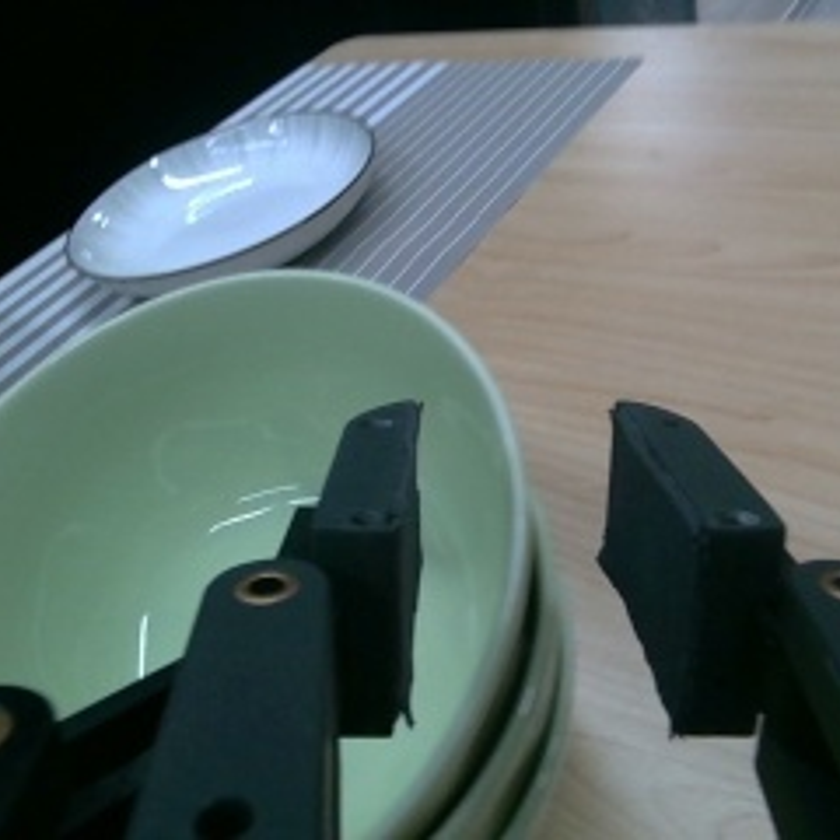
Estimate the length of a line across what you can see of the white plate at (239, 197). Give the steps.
Actual size ≈ 17.5 cm
Opposite edges: (68, 258), (374, 156)
Size in pixels = sqrt((374 - 68)^2 + (258 - 156)^2) = 323 px
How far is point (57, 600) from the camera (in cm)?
19.2
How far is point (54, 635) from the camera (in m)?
0.189
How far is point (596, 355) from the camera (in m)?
0.298
